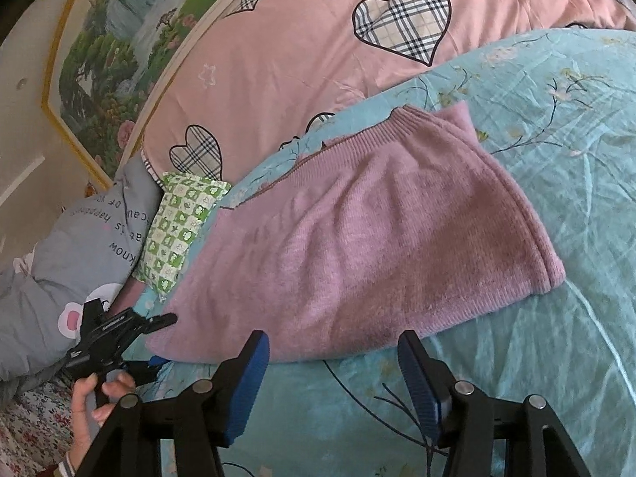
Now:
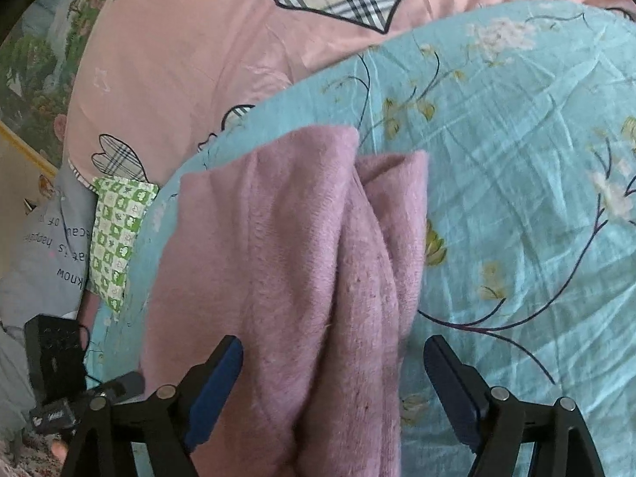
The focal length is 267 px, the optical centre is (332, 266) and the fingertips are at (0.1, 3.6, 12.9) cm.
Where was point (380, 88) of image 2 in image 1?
[434, 89]
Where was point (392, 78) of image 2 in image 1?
[440, 83]
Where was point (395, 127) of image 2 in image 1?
[448, 102]
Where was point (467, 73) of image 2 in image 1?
[481, 74]
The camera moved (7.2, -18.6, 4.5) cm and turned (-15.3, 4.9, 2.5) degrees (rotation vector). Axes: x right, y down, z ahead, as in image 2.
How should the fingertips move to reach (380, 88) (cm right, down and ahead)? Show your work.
Match in image 1: (434, 89)
Lens distortion: too large to triangulate
Estimated depth ≈ 19.8 cm
Right of the camera ≈ 4.3 cm
Down from the camera ≈ -16.0 cm
Offset = (right, down, depth) − fingertips = (4.3, -16.0, 19.8) − (0.1, 3.6, 12.9) = (4.2, -19.6, 6.9) cm
Between the fingers? no
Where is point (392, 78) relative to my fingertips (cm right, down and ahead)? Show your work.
Match in image 1: (440, 83)
Lens distortion: too large to triangulate
Estimated depth ≈ 19.2 cm
Right of the camera ≈ 5.4 cm
Down from the camera ≈ -16.9 cm
Offset = (right, down, depth) − fingertips = (5.4, -16.9, 19.2) − (0.1, 3.6, 12.9) = (5.3, -20.5, 6.3) cm
Between the fingers? no
